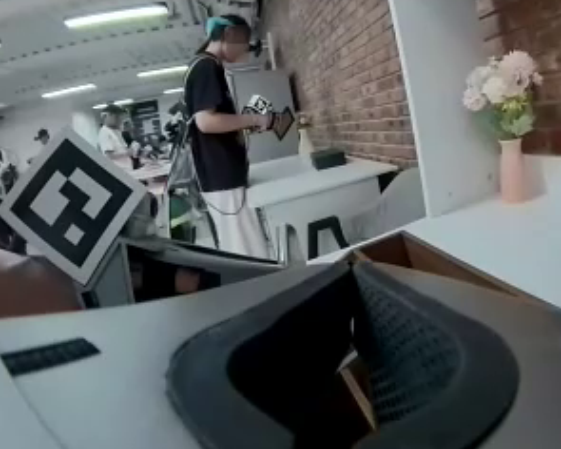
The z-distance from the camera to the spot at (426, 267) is 0.8 feet.
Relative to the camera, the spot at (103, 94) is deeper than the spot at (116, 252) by 12.7 feet.
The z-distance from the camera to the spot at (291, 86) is 8.2 feet.
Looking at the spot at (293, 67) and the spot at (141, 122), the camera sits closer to the spot at (293, 67).
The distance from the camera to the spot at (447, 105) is 1.5 feet.
